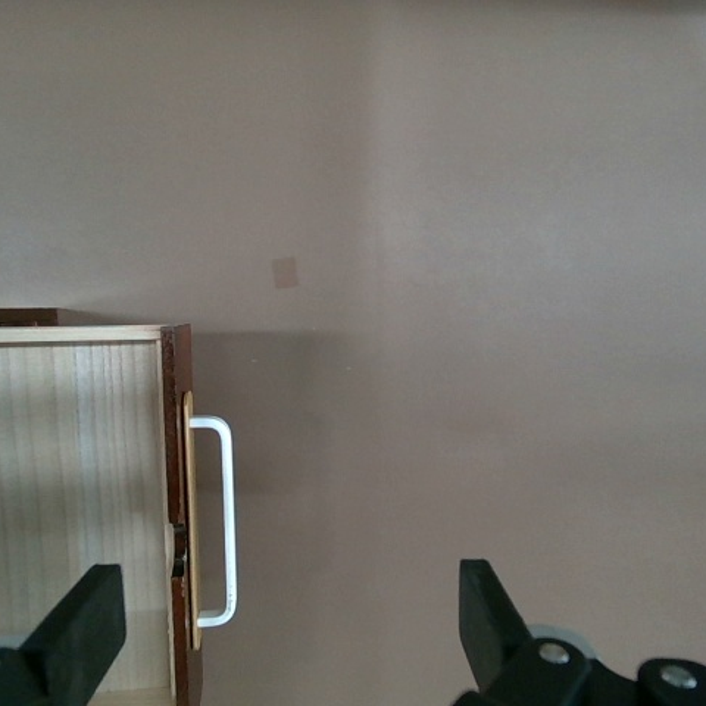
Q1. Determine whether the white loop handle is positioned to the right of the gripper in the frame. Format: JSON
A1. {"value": false}

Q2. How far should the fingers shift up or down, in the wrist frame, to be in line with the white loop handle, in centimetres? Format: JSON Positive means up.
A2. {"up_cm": -19.9}

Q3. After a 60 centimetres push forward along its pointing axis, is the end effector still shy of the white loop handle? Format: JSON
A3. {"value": false}

